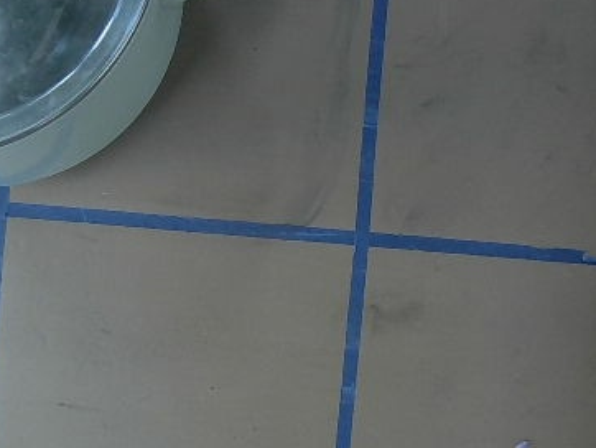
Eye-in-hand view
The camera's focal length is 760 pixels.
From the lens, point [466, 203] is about 20.6 in away.
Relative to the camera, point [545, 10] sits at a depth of 21.0 in.
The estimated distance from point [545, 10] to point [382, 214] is 7.0 in.
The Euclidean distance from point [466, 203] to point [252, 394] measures 7.6 in.
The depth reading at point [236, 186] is 20.1 in.
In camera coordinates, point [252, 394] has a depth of 20.0 in.
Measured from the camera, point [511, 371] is 20.6 in away.
